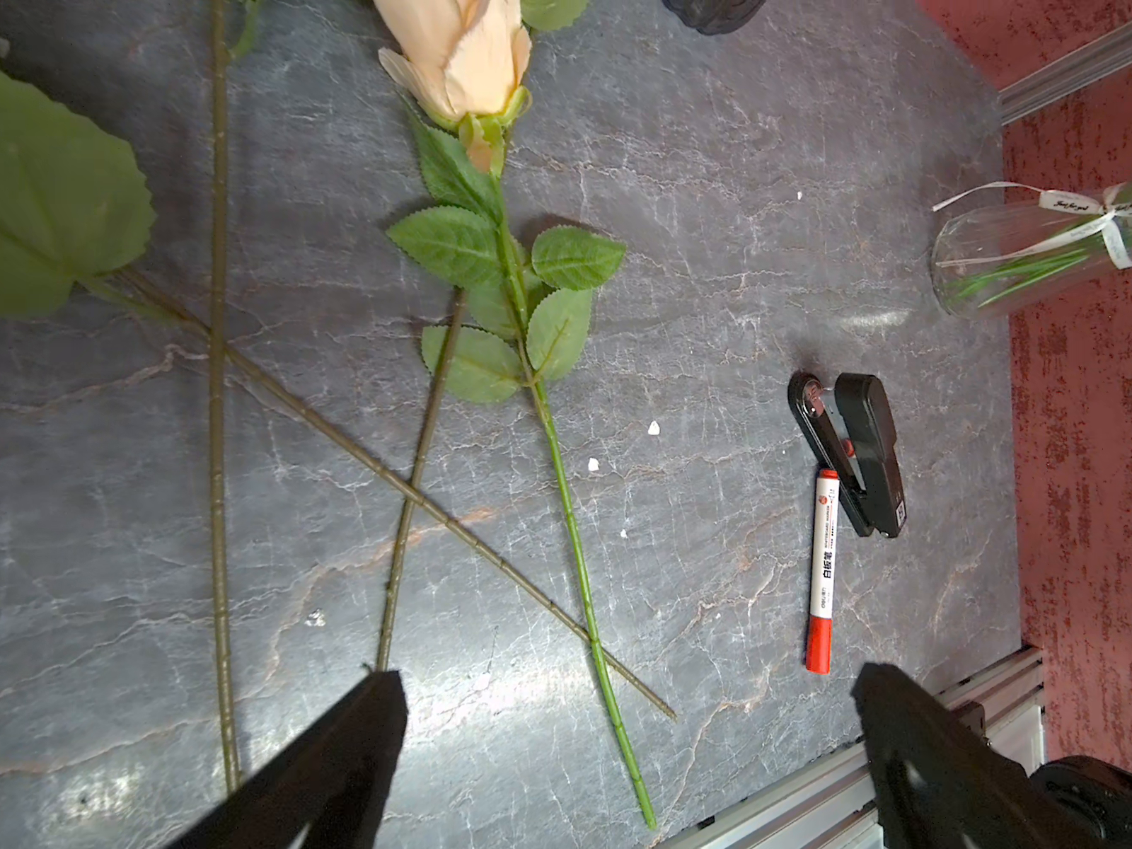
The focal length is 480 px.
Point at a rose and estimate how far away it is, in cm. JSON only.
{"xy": [465, 39], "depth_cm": 18.7}
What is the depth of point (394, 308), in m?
0.22
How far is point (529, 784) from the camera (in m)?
0.24
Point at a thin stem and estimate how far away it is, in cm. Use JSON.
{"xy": [460, 298], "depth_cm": 23.2}
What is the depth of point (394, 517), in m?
0.21
